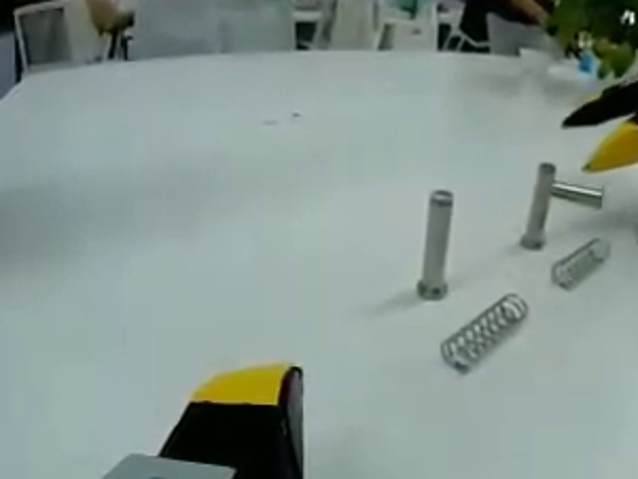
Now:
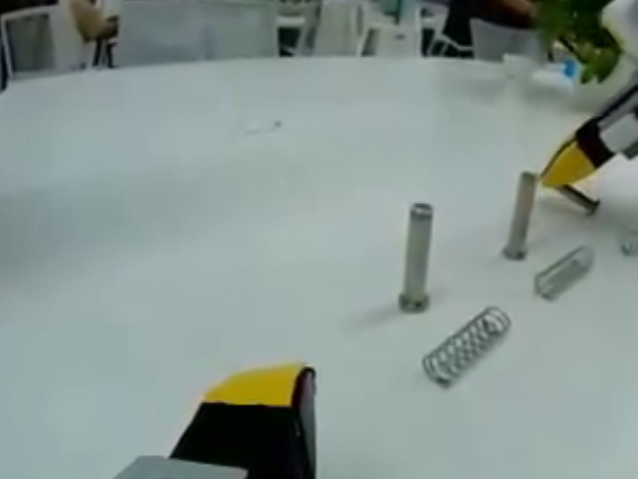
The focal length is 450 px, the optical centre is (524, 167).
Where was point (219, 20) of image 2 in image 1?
[236, 13]
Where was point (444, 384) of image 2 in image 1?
[461, 370]
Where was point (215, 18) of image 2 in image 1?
[231, 11]
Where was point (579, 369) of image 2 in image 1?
[596, 358]
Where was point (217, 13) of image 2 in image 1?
[233, 7]
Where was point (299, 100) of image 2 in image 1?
[317, 92]
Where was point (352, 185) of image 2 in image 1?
[371, 175]
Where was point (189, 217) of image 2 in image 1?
[207, 204]
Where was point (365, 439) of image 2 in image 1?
[382, 423]
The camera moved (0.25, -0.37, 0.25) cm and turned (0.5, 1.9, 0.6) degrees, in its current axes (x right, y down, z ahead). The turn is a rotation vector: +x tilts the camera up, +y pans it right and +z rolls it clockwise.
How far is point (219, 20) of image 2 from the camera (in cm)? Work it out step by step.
Same point in image 1: (236, 13)
Lens distortion: too large to triangulate
Estimated depth ≈ 91.1 cm
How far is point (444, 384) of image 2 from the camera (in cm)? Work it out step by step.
Same point in image 1: (461, 370)
Lens distortion: too large to triangulate
Estimated depth ≈ 17.8 cm
